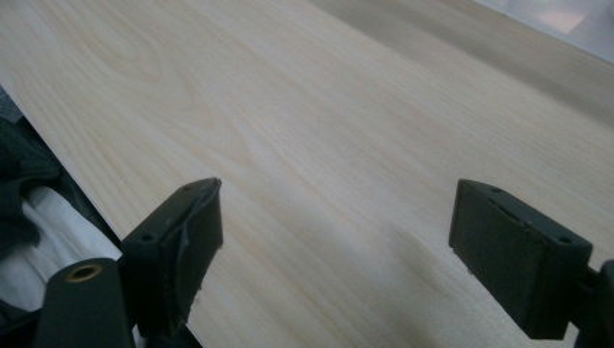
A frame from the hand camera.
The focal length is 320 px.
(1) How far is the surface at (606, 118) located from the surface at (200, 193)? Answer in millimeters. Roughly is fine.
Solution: about 175 millimeters
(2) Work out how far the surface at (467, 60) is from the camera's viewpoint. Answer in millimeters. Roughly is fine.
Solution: about 158 millimeters
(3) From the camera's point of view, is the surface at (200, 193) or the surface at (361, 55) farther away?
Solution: the surface at (361, 55)
